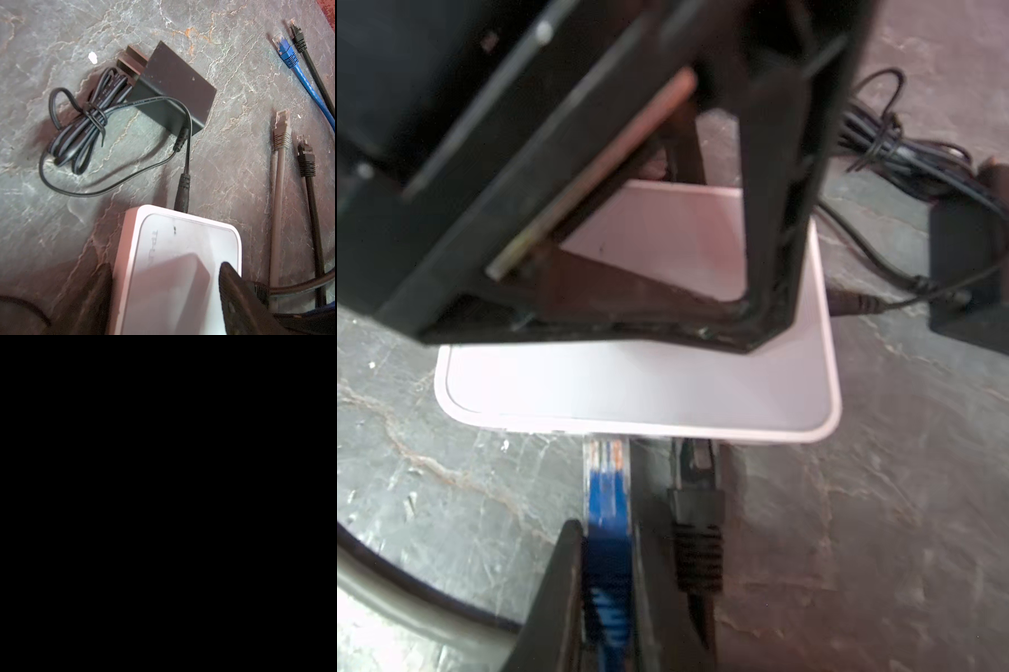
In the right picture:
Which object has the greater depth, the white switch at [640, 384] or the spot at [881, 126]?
The spot at [881, 126] is further away.

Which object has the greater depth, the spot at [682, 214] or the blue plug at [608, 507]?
The spot at [682, 214] is further away.

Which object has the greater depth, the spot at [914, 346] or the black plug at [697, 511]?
The spot at [914, 346] is further away.

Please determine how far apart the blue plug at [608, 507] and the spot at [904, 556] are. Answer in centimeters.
I get 9.1cm.

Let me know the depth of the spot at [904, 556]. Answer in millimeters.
It's about 125mm away.

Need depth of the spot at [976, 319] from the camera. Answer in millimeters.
It's roughly 136mm from the lens.

